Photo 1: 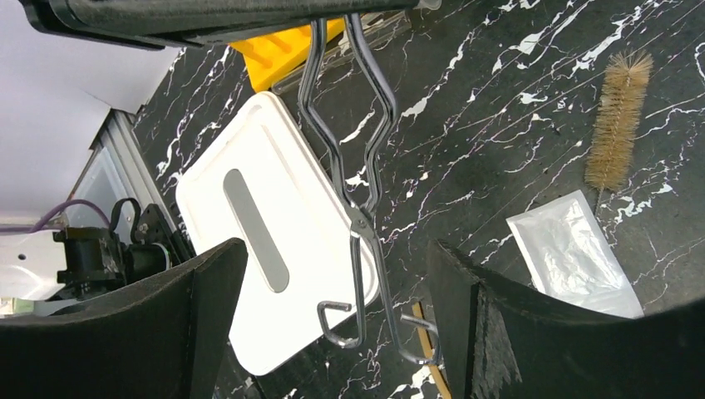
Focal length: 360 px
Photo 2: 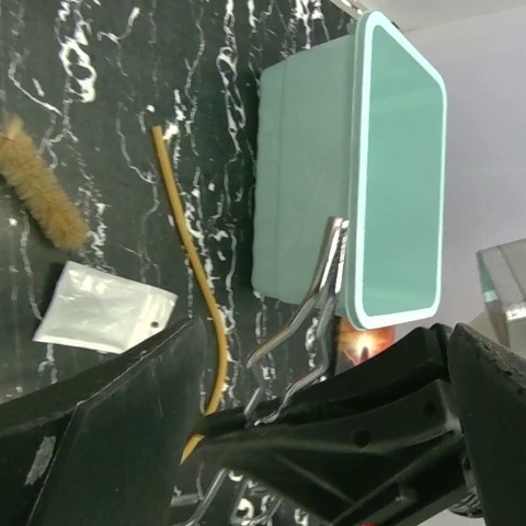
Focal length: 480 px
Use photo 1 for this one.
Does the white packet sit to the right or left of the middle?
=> Right
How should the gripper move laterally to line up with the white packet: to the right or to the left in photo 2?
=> Left
